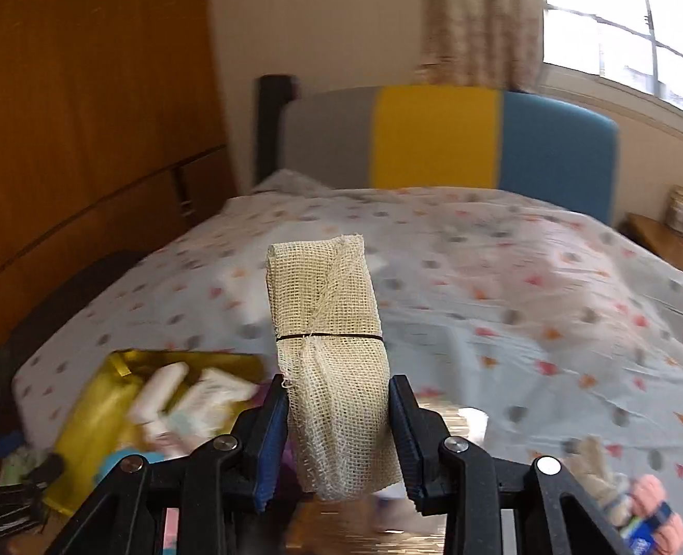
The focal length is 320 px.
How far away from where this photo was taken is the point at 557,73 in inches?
30.29

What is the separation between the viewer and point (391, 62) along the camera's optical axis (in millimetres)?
985

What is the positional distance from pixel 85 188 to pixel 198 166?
0.58m

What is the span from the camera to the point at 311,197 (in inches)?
36.33

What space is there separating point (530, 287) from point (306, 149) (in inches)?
33.87

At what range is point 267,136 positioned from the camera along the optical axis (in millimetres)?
1169

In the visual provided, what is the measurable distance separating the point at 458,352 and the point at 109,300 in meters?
0.77

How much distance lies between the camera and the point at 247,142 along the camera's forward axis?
1456 millimetres

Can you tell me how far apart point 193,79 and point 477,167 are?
1291 millimetres

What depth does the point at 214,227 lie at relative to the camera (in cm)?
91.9

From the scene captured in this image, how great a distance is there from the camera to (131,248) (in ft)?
3.58

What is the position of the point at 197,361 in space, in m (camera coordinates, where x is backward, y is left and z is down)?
(-0.395, 0.198, 0.113)

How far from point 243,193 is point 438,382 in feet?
5.01

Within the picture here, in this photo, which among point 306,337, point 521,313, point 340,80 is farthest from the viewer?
point 340,80

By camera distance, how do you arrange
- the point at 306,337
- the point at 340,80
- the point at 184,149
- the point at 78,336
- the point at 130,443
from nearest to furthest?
the point at 306,337 < the point at 130,443 < the point at 78,336 < the point at 340,80 < the point at 184,149

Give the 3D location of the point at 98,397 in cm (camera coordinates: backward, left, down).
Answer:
(-35.1, 36.7, 17.4)

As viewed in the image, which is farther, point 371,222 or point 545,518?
point 371,222

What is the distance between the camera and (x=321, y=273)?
0.13 metres

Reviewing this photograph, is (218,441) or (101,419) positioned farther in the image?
(101,419)

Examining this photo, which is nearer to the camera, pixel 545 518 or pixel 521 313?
pixel 545 518

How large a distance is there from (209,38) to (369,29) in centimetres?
83.1

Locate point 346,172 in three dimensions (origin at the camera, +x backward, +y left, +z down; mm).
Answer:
(-1001, -17, -343)

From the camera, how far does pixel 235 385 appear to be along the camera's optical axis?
1.177 feet
